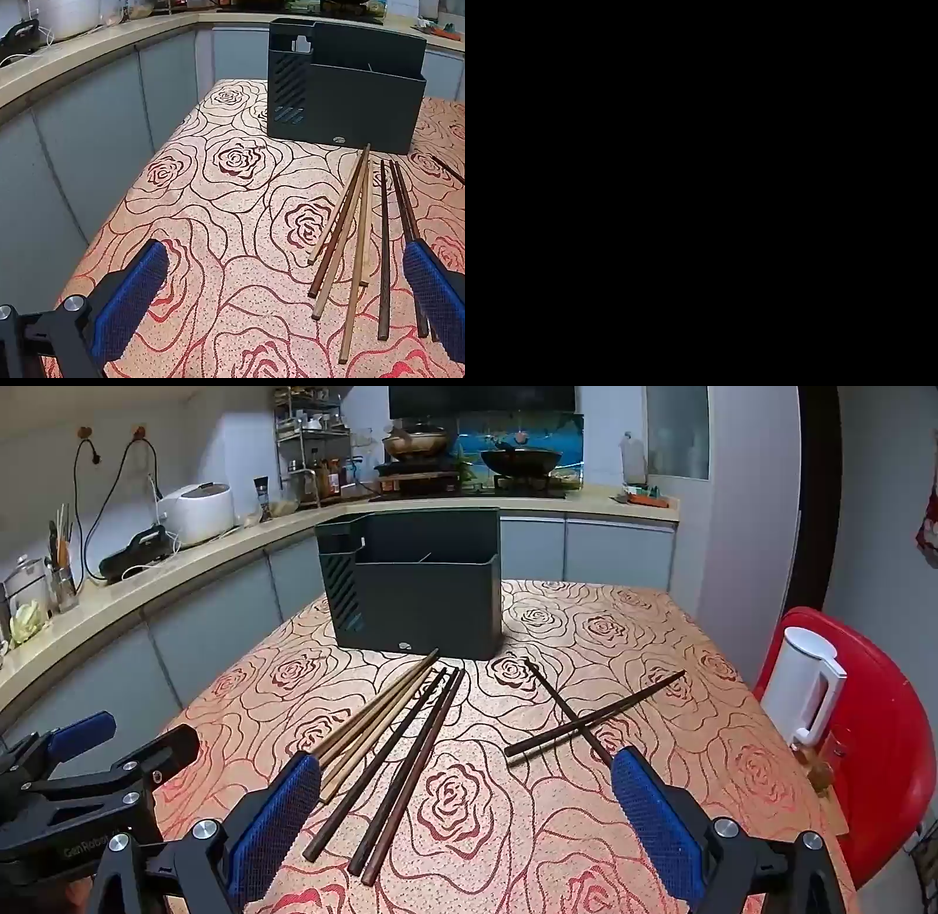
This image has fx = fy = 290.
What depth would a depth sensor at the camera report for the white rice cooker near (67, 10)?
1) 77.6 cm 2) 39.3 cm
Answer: 1) 77.6 cm
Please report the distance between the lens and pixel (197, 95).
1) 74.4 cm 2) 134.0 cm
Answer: 2) 134.0 cm
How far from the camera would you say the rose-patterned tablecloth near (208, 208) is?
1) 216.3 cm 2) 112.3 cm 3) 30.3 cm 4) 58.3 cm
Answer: 3) 30.3 cm
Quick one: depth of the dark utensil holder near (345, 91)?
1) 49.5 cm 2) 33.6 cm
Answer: 2) 33.6 cm
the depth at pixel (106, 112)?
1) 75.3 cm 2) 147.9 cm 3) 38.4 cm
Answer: 1) 75.3 cm
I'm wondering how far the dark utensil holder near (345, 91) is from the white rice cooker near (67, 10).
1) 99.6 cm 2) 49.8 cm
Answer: 1) 99.6 cm
